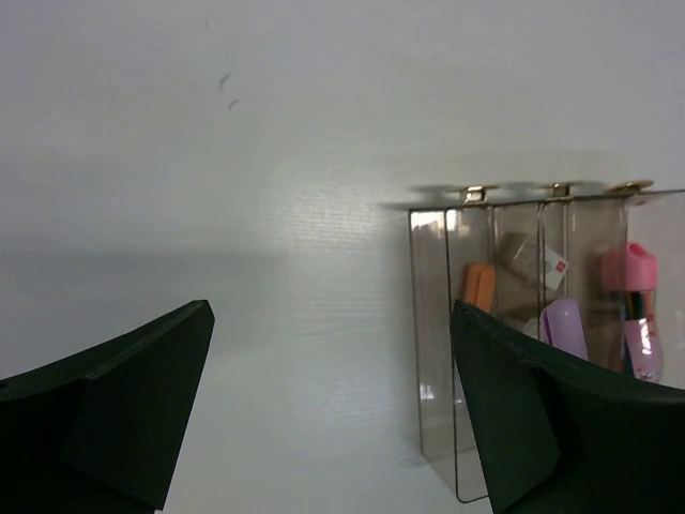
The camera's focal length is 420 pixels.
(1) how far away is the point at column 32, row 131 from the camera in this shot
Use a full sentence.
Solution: The range from the camera to the point at column 32, row 131 is 26.0 cm.
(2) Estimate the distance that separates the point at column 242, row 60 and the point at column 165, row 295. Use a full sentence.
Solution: The straight-line distance between the point at column 242, row 60 and the point at column 165, row 295 is 17.3 cm.
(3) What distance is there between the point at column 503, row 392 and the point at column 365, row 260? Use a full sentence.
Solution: Between the point at column 503, row 392 and the point at column 365, row 260, the distance is 23.7 cm.
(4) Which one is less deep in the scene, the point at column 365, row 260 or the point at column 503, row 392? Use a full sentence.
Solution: Comparing the point at column 365, row 260 with the point at column 503, row 392, the nearer to the camera is the point at column 503, row 392.
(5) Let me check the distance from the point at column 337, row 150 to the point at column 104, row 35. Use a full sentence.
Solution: The point at column 337, row 150 and the point at column 104, row 35 are 16.9 cm apart.
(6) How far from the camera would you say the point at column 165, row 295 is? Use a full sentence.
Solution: The point at column 165, row 295 is at a depth of 29.1 cm.
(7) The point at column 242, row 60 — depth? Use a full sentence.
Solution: The distance from the camera to the point at column 242, row 60 comes out to 29.3 cm.
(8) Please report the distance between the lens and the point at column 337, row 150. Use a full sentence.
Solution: From where the picture was taken, the point at column 337, row 150 is about 31.8 cm away.
